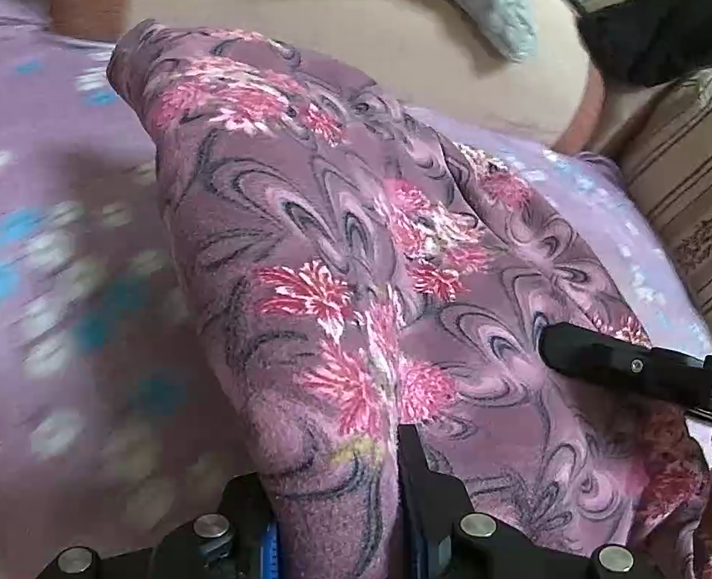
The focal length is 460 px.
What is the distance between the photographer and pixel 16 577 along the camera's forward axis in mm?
107

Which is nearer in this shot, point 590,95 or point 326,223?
point 326,223

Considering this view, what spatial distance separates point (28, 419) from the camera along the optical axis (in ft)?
0.48

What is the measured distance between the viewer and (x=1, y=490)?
0.12 m

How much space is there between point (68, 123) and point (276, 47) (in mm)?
177

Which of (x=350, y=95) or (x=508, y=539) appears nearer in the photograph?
(x=508, y=539)

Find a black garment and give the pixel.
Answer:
(695, 19)

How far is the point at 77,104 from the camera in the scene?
0.27m

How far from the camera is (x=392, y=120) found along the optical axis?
0.645 ft

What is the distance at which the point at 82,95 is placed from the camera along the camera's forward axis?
274 millimetres

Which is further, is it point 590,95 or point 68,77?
point 590,95

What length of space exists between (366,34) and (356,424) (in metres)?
0.43

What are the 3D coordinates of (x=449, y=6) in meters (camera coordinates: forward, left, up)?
(0.414, -0.100, 0.300)

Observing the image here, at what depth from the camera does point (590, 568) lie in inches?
2.42

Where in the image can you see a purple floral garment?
(353, 265)

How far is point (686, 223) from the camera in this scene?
62.6 cm

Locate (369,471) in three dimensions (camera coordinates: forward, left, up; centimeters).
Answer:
(8.1, -0.3, -3.4)

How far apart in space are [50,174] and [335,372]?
0.23 meters
